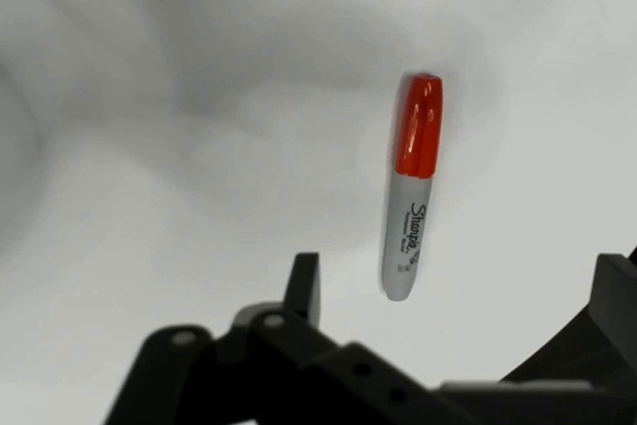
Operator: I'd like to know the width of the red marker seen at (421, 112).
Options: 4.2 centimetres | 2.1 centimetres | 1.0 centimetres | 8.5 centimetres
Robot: 2.1 centimetres
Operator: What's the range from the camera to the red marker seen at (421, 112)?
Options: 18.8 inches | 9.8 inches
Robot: 9.8 inches
